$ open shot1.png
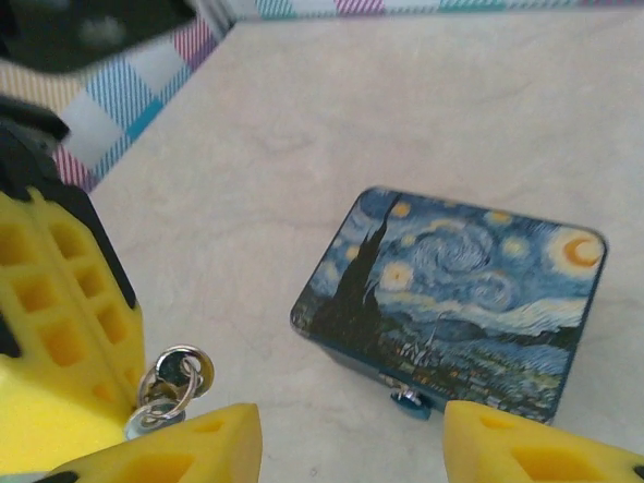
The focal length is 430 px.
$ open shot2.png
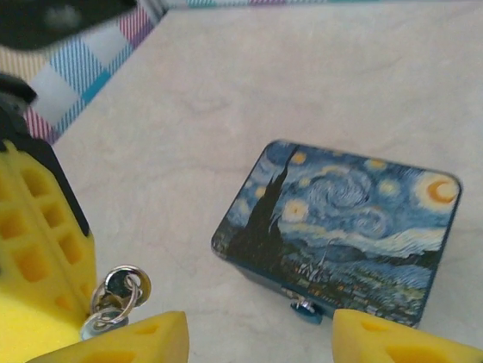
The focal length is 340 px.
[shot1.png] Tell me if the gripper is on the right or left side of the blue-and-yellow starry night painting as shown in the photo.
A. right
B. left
B
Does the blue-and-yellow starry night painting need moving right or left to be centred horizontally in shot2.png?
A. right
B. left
B
